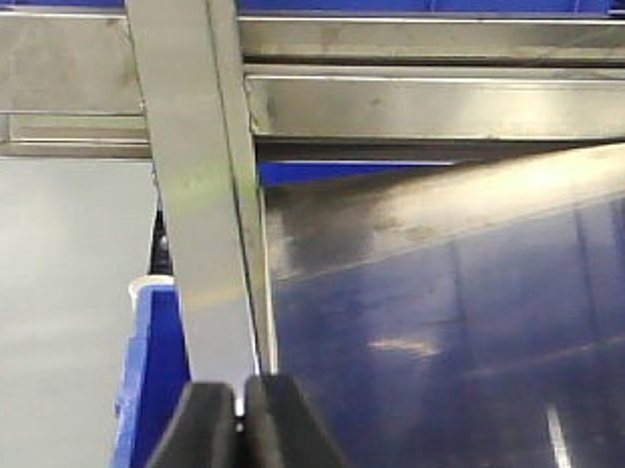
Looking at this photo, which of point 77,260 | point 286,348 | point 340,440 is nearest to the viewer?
point 340,440

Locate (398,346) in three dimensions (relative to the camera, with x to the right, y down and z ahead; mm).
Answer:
(38, 50, 449)

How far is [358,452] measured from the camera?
0.38 m

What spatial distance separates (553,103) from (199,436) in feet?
1.88

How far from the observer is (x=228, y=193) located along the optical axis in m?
0.63

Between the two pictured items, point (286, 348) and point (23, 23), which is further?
point (23, 23)

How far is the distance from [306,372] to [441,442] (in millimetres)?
78

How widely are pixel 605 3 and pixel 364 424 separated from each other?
440 millimetres

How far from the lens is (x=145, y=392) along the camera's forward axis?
1.02 meters

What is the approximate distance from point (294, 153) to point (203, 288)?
0.351 feet

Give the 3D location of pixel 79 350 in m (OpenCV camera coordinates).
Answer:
(-0.490, 0.246, 2.072)

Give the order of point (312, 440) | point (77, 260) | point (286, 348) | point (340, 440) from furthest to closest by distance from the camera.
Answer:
point (77, 260)
point (286, 348)
point (340, 440)
point (312, 440)

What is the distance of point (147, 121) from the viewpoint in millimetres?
612

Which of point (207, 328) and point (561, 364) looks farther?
point (207, 328)

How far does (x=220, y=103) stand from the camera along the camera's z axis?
0.61m

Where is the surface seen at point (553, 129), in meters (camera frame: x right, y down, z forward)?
(0.154, -0.067, 0.648)

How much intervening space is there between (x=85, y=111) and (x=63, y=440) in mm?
1265

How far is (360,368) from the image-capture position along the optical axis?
436mm

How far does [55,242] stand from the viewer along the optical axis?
255.8 centimetres

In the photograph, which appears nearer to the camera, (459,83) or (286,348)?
(286,348)

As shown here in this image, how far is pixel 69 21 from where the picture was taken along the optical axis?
63.6 cm

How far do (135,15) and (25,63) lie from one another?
0.10 m

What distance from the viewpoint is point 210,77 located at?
606 millimetres
